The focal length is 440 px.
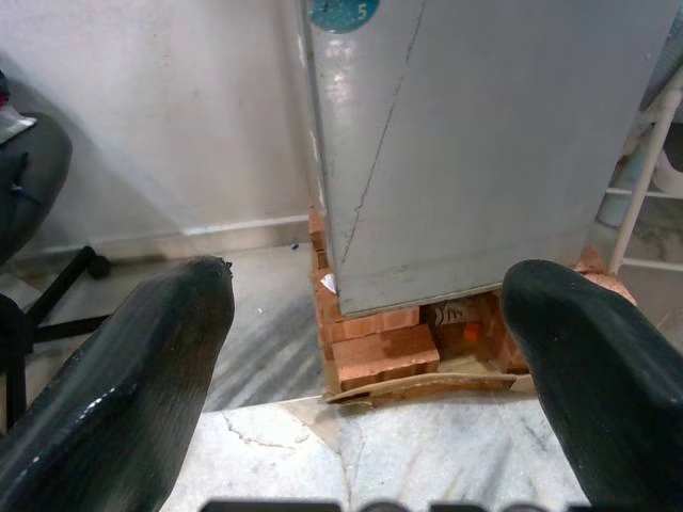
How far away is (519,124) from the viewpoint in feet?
1.878

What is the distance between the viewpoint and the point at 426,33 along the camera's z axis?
0.474 metres

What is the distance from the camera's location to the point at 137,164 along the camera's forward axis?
1.042 meters

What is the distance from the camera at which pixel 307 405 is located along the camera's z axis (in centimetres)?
89.1

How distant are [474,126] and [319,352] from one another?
24.17 inches

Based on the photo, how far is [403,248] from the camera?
26.64 inches

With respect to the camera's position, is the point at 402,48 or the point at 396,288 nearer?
the point at 402,48

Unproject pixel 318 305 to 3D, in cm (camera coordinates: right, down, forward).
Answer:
(-5.1, 10.2, 87.7)

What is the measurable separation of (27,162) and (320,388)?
2.268 feet

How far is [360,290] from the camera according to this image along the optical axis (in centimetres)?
72.5

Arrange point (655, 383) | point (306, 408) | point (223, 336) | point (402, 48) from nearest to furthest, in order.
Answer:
1. point (655, 383)
2. point (223, 336)
3. point (402, 48)
4. point (306, 408)

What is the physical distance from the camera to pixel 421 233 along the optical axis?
662 mm

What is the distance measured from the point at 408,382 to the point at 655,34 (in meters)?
0.658

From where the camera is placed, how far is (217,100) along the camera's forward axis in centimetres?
96.6

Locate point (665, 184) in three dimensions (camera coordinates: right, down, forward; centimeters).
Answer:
(53.4, -11.7, 72.3)

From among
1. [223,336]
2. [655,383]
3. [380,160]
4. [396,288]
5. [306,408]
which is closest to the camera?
[655,383]

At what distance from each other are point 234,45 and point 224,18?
0.167 feet

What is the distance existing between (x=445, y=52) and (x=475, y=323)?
63.0cm

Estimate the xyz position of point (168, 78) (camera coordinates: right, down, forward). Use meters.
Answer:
(-0.373, -0.374, 0.924)

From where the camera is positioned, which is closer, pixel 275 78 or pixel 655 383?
pixel 655 383

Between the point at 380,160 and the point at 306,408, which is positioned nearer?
the point at 380,160

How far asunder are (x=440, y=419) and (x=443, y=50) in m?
0.653

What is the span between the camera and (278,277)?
1.166 metres
